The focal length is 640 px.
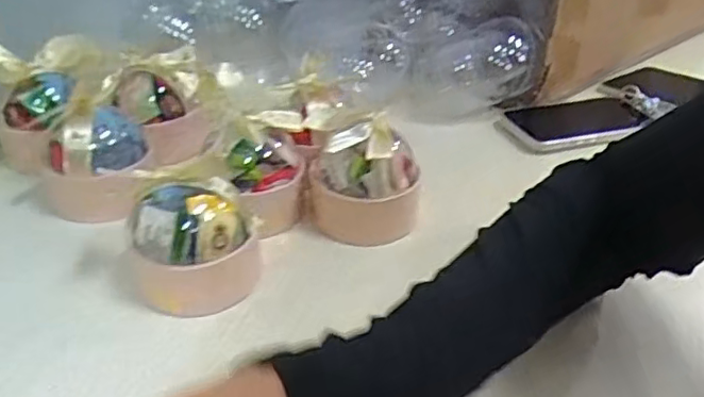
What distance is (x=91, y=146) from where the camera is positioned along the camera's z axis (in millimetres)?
487

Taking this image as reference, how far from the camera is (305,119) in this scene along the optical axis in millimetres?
495

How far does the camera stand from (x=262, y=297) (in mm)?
433

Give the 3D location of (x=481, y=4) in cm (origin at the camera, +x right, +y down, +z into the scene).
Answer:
(13.5, -20.1, 65.8)

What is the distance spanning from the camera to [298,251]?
0.47 metres

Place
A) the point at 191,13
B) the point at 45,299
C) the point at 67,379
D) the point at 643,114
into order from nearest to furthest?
1. the point at 67,379
2. the point at 45,299
3. the point at 643,114
4. the point at 191,13

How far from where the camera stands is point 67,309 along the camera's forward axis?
1.388 feet

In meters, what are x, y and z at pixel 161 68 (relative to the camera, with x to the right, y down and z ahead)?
(-0.165, -0.113, 0.555)

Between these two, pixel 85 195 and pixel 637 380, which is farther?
pixel 85 195

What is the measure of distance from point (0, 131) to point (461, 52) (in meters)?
0.42

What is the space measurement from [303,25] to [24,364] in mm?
458

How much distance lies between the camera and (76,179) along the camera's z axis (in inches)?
18.98

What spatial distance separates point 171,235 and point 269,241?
93 millimetres

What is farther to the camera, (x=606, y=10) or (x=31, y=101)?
(x=606, y=10)

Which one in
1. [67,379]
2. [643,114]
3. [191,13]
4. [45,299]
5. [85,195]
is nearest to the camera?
[67,379]

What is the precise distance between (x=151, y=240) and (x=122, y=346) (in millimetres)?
66

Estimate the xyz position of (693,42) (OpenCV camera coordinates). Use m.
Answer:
(0.471, -0.215, 0.866)

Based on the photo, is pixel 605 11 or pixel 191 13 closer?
pixel 605 11

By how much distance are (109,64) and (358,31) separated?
0.26 meters

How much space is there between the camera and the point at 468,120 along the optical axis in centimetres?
64.5

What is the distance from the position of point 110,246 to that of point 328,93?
208 millimetres

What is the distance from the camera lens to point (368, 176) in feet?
1.49

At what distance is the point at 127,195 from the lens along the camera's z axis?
0.49 m
